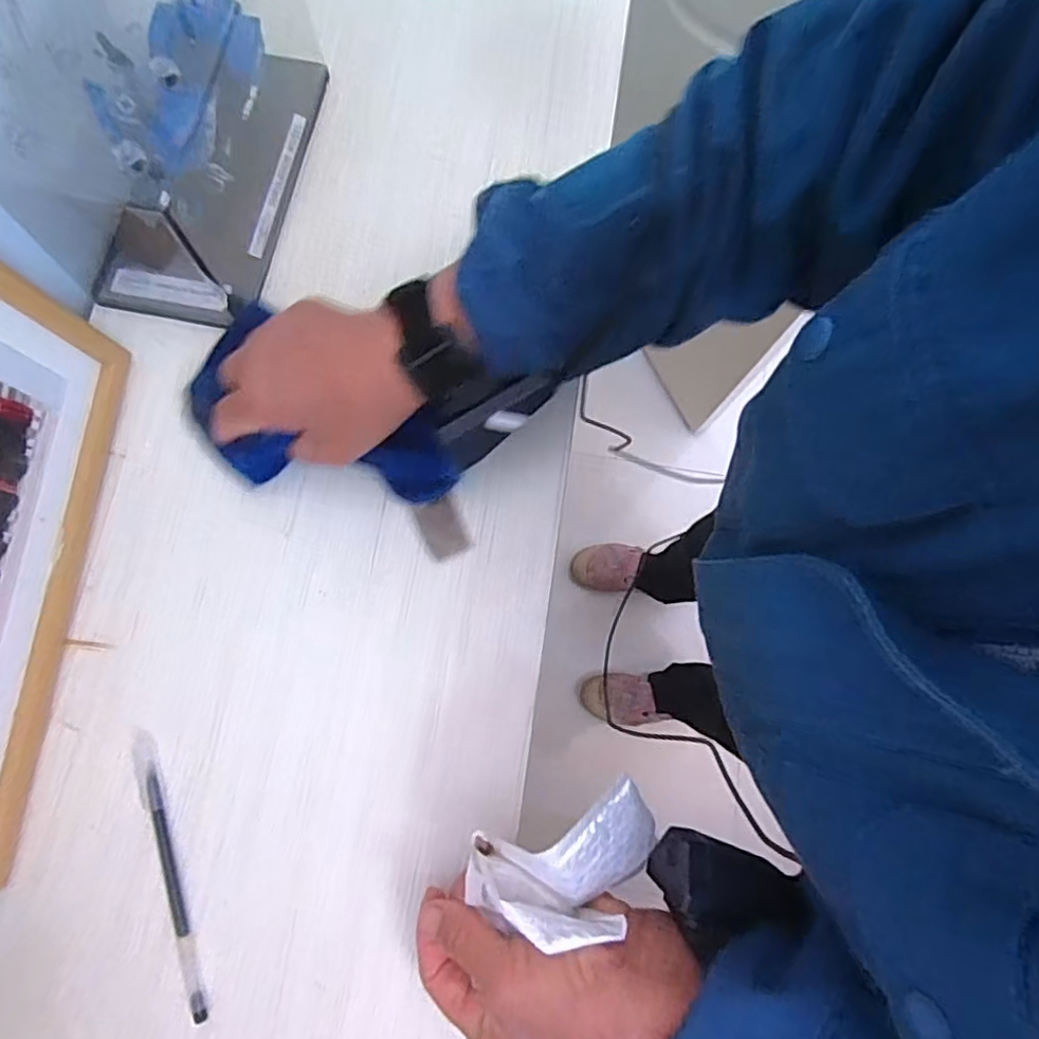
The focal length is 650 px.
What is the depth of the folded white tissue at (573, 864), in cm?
30.1
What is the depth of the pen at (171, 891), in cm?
34.8
